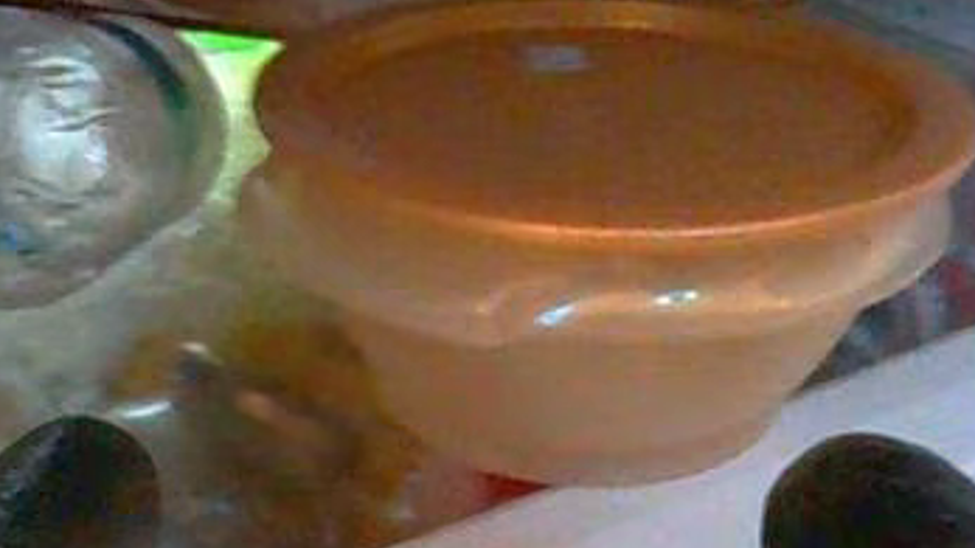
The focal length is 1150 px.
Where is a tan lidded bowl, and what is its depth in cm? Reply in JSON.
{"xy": [602, 214], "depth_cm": 15.7}
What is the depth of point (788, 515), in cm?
10.0
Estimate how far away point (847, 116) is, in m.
0.19
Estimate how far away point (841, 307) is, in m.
0.17
